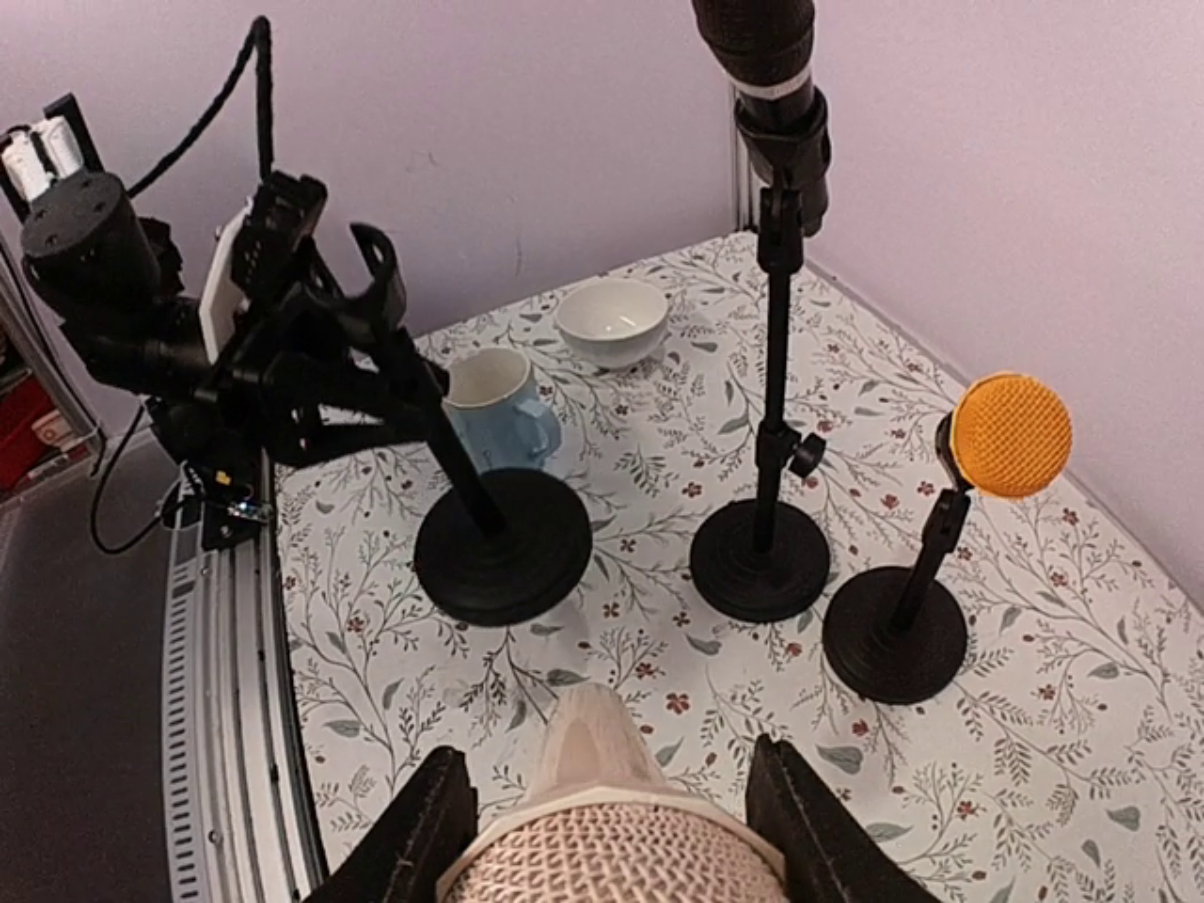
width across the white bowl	119 mm
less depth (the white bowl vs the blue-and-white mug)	The blue-and-white mug
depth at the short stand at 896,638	410 mm
